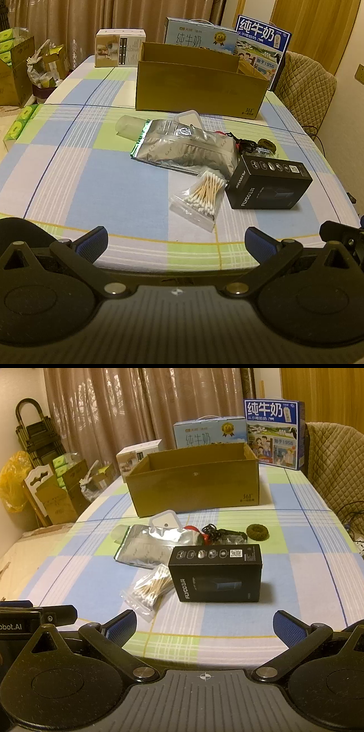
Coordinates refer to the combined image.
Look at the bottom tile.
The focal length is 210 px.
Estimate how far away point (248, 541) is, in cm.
42.3
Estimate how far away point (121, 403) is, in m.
1.275
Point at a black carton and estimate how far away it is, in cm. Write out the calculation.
Position in the image: (219, 575)
Endpoints: (171, 574), (261, 572)
Apparent size = sqrt((261 - 171)^2 + (574 - 572)^2) = 90 px
True size: about 12.5 cm
Distance = focal length * true size / apparent size = 210 * 12.5 / 90 = 29.2 cm
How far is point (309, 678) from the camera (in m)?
0.049
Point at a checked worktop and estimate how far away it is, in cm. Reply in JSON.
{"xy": [303, 569], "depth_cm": 34.6}
